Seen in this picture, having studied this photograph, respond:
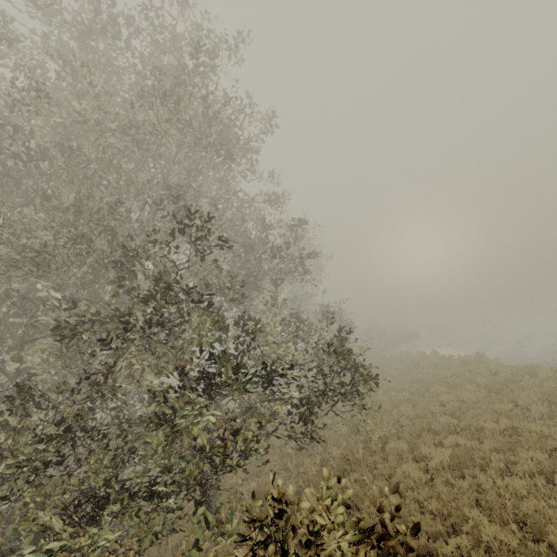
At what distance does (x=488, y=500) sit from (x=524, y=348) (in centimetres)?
1712

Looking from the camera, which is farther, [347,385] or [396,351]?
[396,351]

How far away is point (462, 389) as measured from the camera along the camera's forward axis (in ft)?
41.7

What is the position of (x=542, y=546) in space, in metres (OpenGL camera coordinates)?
(4.75, -4.83, -5.01)

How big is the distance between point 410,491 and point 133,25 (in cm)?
1438

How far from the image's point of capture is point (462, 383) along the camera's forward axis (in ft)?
45.0

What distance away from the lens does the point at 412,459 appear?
9.15 m

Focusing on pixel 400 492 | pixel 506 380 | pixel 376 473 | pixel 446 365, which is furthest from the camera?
pixel 446 365

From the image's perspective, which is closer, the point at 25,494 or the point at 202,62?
the point at 25,494

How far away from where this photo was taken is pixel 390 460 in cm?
861

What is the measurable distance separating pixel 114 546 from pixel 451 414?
12.3 m

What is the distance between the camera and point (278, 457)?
38.6ft

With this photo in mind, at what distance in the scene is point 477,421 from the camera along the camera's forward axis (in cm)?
938

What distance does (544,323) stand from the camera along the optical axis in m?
24.6

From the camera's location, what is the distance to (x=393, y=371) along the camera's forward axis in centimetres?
2103

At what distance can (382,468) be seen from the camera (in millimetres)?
8883

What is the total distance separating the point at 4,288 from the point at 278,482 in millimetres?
6727

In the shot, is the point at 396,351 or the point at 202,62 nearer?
the point at 202,62

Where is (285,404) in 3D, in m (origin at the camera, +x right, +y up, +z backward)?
(0.19, -3.69, -8.18)

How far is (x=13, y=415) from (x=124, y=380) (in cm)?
714

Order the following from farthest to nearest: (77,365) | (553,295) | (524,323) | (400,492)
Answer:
(553,295)
(524,323)
(400,492)
(77,365)
